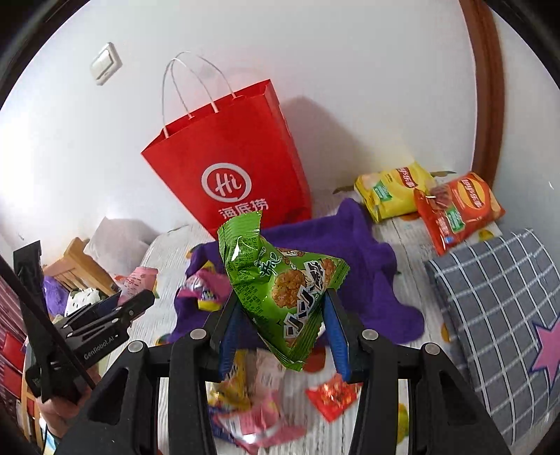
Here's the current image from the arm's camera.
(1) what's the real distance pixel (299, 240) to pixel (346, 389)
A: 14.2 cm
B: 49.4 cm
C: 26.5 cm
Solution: C
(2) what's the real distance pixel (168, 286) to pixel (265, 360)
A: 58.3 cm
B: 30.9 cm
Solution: B
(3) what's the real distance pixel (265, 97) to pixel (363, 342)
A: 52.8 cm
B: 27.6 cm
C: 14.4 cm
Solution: B
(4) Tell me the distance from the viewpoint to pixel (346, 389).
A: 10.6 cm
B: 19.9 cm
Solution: B
